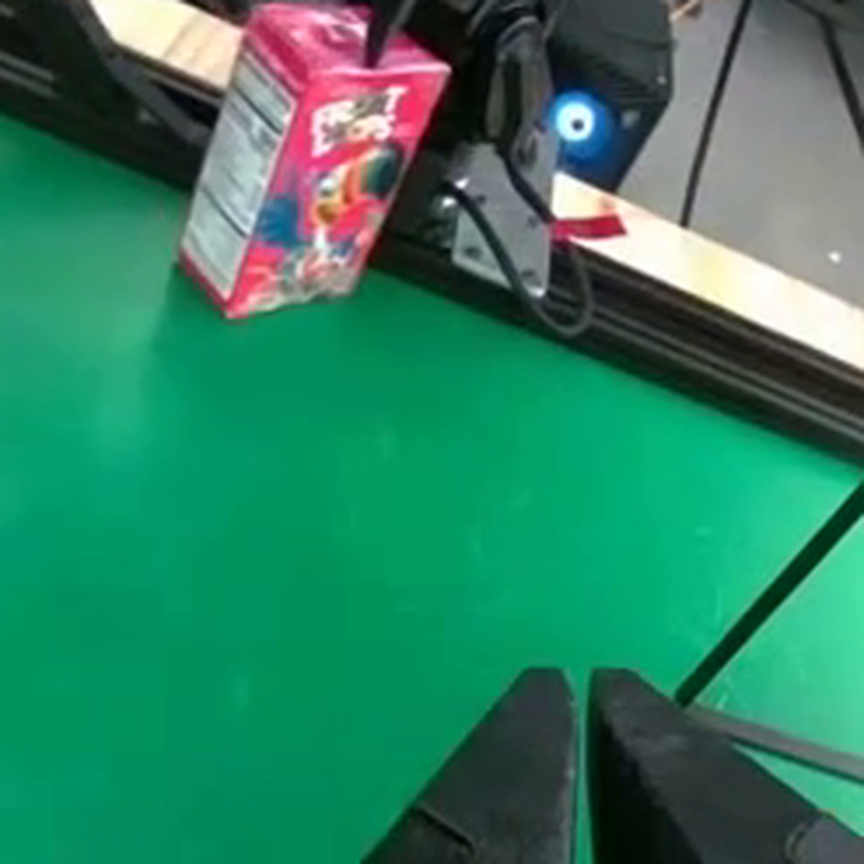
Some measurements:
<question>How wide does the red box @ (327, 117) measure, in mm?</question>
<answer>81 mm.</answer>
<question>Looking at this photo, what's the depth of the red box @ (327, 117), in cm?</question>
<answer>43.0 cm.</answer>
